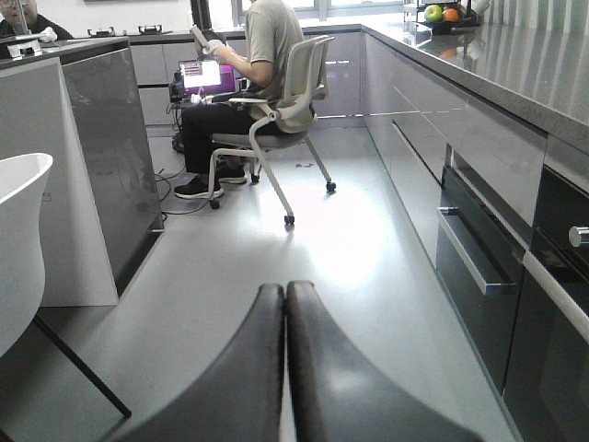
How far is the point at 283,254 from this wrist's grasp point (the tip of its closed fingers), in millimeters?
1744

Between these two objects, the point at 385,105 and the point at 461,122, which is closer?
the point at 461,122

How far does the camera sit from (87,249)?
1.689 meters

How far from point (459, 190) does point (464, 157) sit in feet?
0.327

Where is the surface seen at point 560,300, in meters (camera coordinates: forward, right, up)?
(0.732, 0.442, -0.158)

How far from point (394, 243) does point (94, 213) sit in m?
1.157

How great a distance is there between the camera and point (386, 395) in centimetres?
6.8

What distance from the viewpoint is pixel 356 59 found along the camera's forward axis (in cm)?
369.7

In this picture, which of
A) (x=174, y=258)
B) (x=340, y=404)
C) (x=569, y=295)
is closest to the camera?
(x=340, y=404)

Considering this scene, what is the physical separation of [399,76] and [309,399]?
213.2 cm

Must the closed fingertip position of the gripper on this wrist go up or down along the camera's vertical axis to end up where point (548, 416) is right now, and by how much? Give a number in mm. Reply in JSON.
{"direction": "down", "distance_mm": 371}

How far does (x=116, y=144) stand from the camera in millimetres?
1826

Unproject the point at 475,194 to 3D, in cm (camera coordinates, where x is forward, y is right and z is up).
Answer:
(108.4, 45.4, 1.6)

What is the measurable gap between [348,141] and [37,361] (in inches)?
103.76

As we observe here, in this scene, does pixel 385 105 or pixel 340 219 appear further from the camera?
pixel 385 105

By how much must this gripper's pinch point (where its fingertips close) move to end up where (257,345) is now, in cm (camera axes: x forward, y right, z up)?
(-3.4, -0.5, 0.3)

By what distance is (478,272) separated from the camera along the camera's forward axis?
38.94 inches

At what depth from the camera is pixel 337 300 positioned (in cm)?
154.5

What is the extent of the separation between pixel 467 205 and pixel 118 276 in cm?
133.7

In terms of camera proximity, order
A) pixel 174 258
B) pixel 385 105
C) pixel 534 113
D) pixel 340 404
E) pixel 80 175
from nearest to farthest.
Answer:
pixel 340 404
pixel 534 113
pixel 80 175
pixel 174 258
pixel 385 105

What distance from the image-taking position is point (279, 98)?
2.224 metres

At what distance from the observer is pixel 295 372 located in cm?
9.4

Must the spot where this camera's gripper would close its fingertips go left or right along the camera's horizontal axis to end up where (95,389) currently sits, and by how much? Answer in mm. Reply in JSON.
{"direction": "left", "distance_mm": 573}

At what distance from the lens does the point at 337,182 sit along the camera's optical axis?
2525 millimetres

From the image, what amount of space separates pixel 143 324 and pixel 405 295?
93.7cm

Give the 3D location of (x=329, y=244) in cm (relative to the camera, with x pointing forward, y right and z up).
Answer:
(190.3, 19.1, -18.0)

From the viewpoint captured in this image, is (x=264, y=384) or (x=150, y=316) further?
(x=150, y=316)
